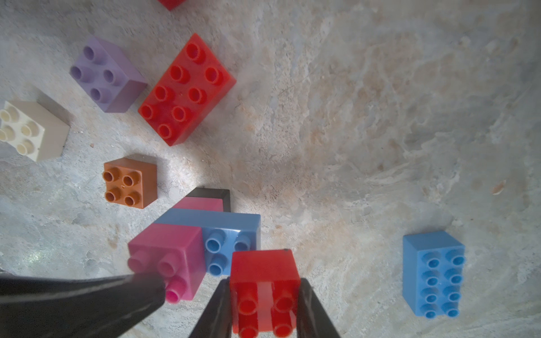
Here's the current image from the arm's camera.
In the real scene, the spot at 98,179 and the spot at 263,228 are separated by 15.8 centimeters, point to point.
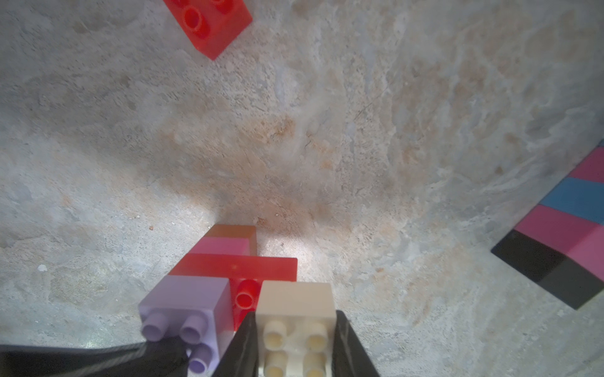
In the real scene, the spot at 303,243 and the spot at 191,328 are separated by 8.9 centimeters, point to point.
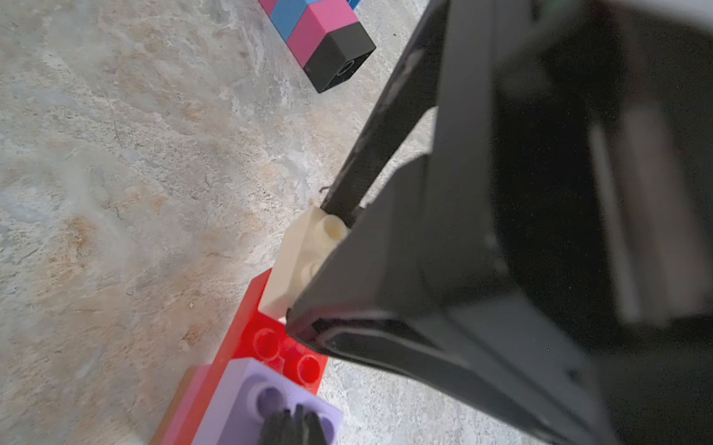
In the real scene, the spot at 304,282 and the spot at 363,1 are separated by 23.7 centimeters, point to point.
